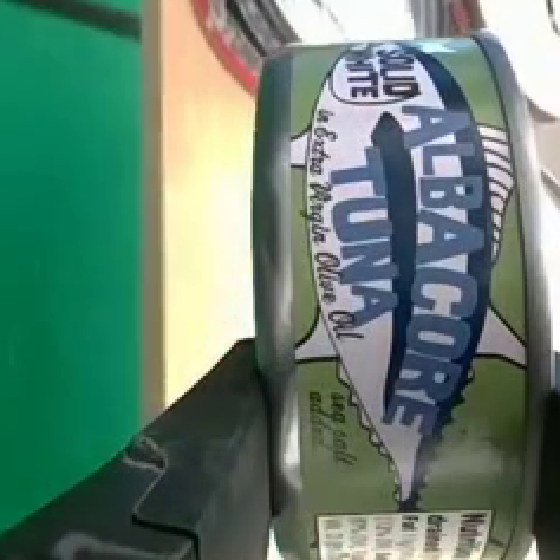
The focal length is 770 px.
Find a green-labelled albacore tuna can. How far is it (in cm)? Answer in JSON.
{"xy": [398, 270], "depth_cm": 8.8}
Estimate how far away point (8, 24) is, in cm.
34.5
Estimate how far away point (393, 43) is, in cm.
10.6
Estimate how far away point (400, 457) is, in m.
0.09
